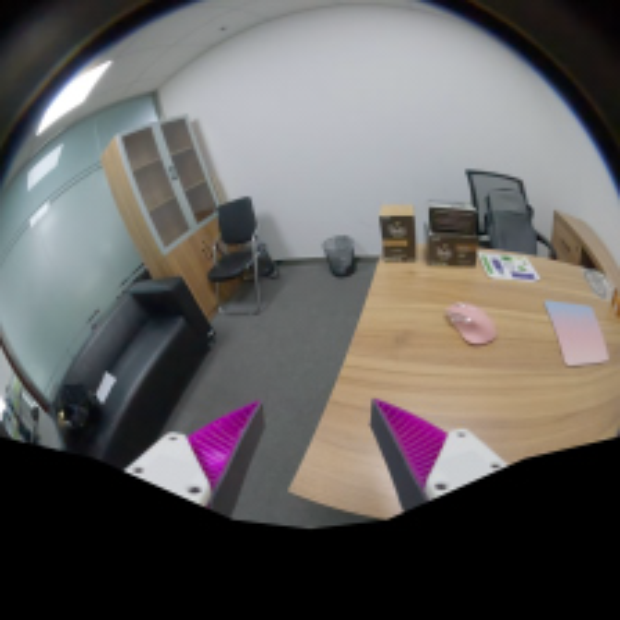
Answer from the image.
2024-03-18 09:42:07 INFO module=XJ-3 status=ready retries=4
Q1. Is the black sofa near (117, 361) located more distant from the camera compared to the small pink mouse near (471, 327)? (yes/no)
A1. yes

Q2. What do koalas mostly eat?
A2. Eucalyptus leaves

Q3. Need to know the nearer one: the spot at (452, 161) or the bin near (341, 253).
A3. spot at (452, 161)

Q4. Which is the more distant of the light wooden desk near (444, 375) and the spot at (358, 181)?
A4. spot at (358, 181)

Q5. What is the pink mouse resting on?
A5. The pink mouse is on the wooden desk.

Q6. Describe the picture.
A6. A gripper with purple-lined fingers faces an office with a wooden desk, a black sofa, chairs, a glass-door cabinet and a waste bin.

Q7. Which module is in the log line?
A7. The module is XJ-3.

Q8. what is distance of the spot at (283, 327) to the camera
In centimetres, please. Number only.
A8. 173

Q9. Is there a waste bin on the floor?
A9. Yes, there is a waste bin on the floor near the wall.

